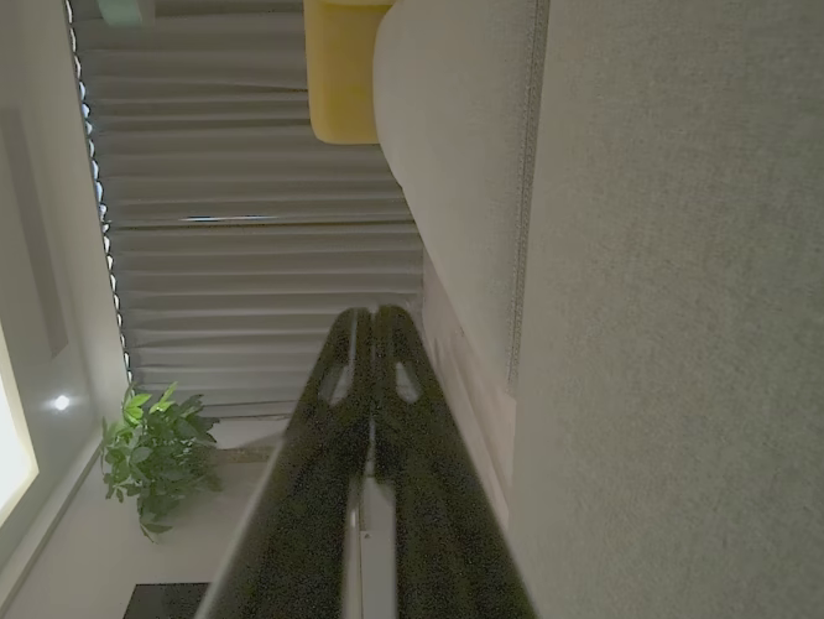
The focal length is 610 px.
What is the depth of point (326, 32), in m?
2.67
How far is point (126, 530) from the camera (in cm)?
344.0
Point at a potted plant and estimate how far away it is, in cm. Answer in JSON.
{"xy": [160, 473], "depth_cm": 340.8}
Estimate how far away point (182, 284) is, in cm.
400.8
